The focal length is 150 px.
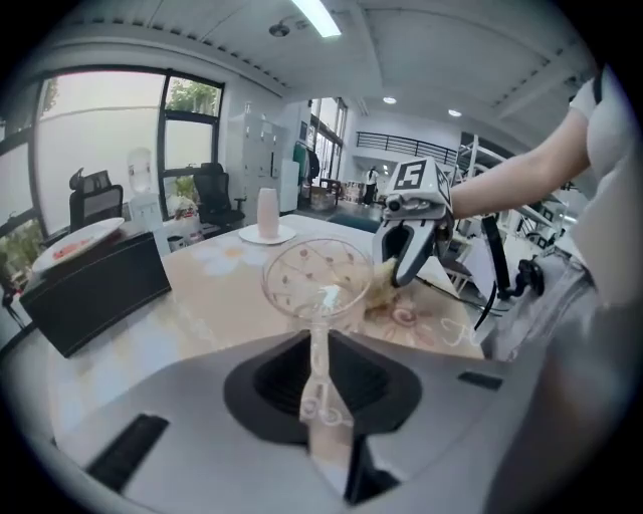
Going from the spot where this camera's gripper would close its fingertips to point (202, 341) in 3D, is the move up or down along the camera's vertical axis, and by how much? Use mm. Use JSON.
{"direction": "down", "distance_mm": 40}

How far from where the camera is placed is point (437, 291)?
26.6 cm

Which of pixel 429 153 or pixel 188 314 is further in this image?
pixel 429 153

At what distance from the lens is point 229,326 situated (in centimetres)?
15.4

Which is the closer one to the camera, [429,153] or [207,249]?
[207,249]

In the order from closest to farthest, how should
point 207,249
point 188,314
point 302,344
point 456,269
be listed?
point 302,344 → point 188,314 → point 207,249 → point 456,269

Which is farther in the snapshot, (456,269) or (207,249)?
(456,269)

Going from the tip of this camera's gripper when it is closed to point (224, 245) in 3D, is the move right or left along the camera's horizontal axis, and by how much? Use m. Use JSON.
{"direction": "left", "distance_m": 0.230}

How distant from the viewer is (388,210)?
0.23 m

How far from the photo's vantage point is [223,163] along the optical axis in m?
1.90

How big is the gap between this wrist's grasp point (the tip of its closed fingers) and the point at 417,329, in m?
0.16

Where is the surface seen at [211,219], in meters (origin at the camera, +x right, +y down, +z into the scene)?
(-1.355, -0.463, 1.658)

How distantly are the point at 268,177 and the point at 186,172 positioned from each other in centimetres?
128.6

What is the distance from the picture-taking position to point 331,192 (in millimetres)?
3569

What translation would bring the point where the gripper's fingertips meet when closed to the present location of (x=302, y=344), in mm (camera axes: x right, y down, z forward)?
(-19, 7, -17)

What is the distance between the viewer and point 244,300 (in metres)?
0.19

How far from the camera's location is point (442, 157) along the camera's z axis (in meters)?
3.53

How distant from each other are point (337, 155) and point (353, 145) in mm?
785

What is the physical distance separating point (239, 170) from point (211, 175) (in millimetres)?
394

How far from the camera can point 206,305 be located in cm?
17.1

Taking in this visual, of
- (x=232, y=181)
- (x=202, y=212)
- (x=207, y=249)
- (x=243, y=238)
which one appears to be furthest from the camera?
(x=232, y=181)

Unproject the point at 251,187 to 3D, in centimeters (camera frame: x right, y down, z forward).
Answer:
(-100.0, -102.9, 204.5)

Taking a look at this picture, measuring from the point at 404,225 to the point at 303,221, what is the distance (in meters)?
0.42

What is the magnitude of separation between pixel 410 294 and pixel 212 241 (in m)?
0.46

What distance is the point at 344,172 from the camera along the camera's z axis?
509.8 centimetres

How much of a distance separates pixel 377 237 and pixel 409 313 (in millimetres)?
134

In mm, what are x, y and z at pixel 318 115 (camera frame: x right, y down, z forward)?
(10, -3911, 3331)
